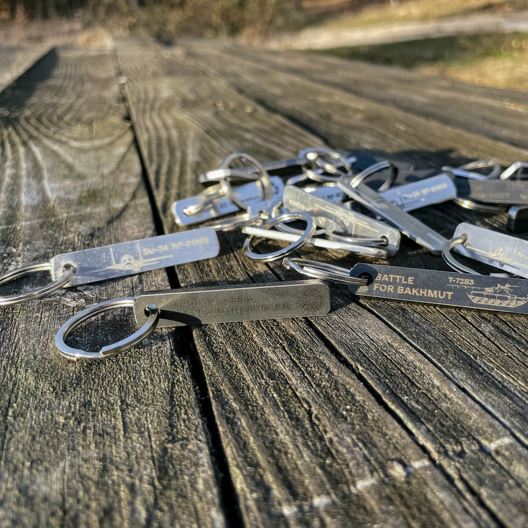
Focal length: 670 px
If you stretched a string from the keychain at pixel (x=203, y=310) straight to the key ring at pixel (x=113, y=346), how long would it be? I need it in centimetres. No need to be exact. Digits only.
3

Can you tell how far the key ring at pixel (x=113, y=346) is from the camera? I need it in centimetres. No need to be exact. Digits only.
18

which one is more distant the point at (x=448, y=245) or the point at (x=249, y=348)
point at (x=448, y=245)

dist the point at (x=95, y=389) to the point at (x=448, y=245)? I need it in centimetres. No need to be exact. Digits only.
12

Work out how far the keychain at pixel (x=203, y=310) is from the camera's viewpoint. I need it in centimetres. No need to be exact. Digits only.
19

